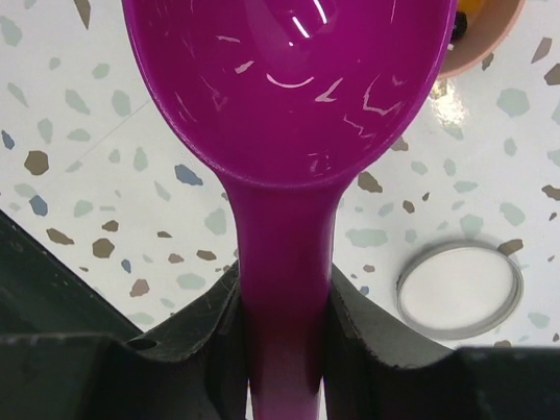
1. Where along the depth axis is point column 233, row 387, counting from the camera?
8.8 centimetres
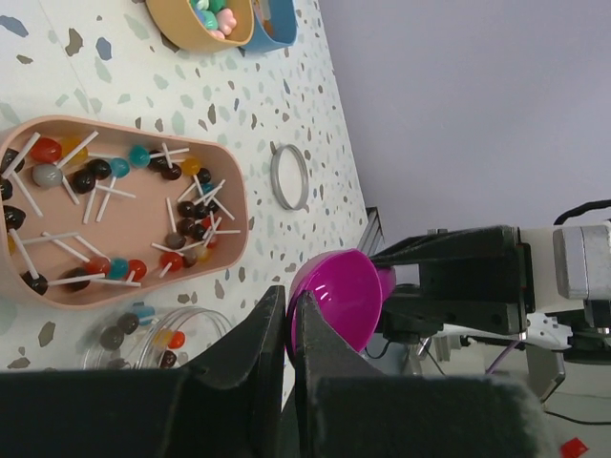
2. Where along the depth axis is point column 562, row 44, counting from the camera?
58.4 centimetres
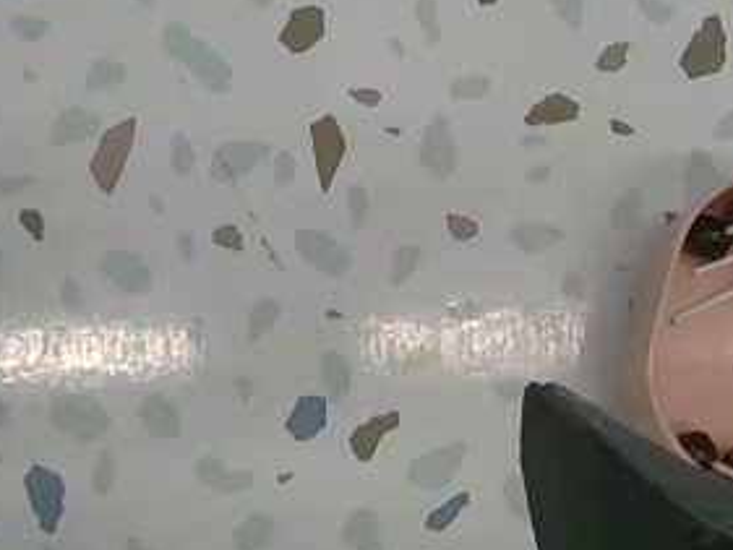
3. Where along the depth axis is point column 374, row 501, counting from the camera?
33.0 centimetres
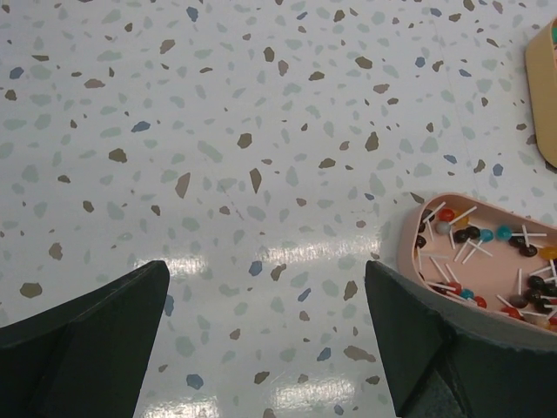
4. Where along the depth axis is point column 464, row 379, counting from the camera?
6.9 centimetres
